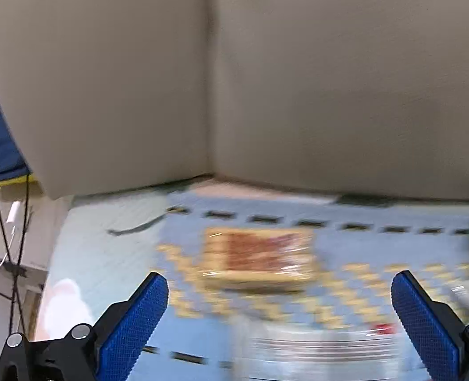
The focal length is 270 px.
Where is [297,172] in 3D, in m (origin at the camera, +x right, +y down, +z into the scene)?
(0.053, -0.016, 0.228)

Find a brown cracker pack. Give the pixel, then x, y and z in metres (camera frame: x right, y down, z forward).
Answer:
(260,259), at (0.018, 0.051, 0.198)

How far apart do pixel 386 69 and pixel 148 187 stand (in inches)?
9.76

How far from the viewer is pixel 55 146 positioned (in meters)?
0.229

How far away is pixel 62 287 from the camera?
249 millimetres

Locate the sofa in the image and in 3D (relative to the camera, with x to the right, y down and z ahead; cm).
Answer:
(322,68), at (5.3, -7.9, 15.7)

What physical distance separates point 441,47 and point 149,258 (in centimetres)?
28.7

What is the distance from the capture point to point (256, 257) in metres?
0.199

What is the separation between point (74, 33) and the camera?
15.6 centimetres

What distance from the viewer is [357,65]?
14.7 cm

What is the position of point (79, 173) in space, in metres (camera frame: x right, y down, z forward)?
(-0.166, -0.020, 0.258)

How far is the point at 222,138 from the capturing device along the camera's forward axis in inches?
9.10

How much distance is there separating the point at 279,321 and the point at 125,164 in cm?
19.8

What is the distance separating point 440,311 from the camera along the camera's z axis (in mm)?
61

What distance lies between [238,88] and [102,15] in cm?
11.9

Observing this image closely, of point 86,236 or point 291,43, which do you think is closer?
point 291,43

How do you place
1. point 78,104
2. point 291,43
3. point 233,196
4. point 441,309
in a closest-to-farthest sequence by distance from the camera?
point 441,309 → point 291,43 → point 78,104 → point 233,196

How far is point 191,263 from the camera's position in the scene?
22.4cm

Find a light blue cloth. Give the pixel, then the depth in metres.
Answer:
(109, 232), 0.269 metres

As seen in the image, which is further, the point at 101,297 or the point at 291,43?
the point at 101,297
